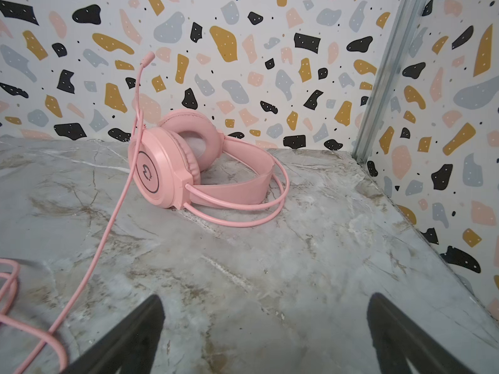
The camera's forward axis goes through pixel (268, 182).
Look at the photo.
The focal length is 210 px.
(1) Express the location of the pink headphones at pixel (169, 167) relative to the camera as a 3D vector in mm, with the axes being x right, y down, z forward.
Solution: (-112, -19, 245)
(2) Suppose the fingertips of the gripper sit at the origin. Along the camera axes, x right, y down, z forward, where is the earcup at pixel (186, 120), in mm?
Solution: (-119, -140, 223)
